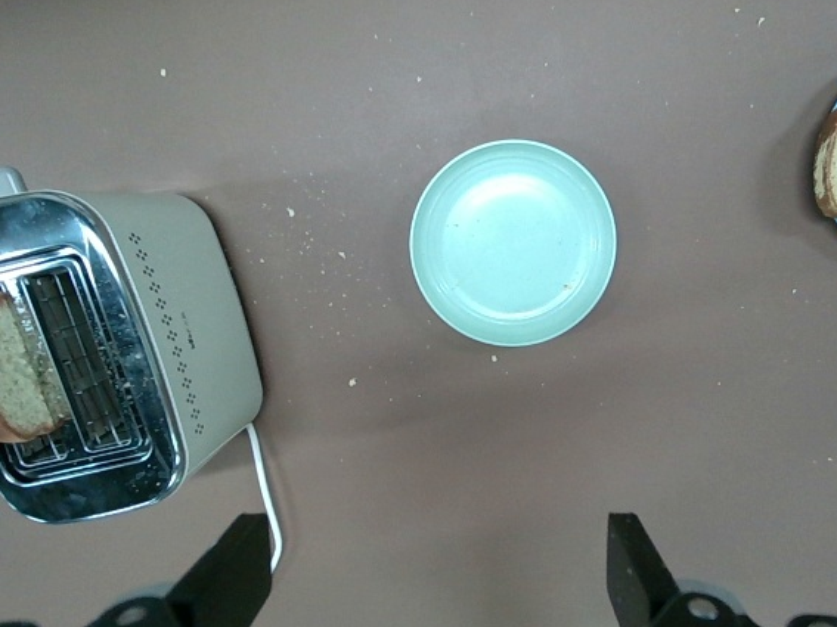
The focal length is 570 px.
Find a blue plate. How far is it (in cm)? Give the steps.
Pixel: (512, 232)
Edge pixels: (411, 243), (616, 243)
Size in the image = 616 - 411 = 205 px
True size ≈ 19.8 cm
Depth = focal length · true size / size in the image = 570 · 19.8 / 205 = 55.1 cm
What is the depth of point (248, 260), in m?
0.578
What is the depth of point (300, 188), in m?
0.564
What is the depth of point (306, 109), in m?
0.549
